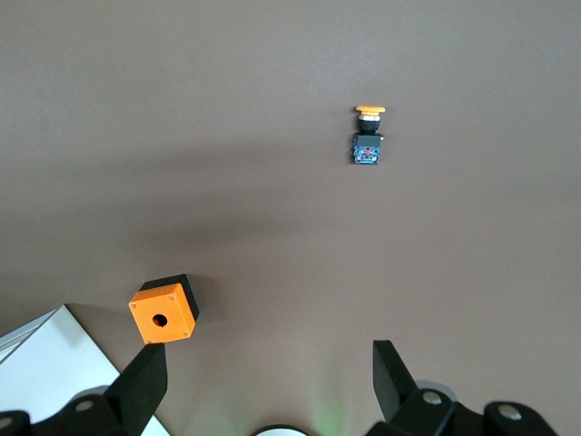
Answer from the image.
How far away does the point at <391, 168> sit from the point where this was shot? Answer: approx. 51 cm
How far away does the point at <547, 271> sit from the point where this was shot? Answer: approx. 57 cm
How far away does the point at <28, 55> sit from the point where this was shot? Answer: approx. 46 cm
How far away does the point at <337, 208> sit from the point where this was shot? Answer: approx. 53 cm
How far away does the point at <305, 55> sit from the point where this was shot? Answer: approx. 46 cm
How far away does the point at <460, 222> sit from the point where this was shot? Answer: approx. 54 cm
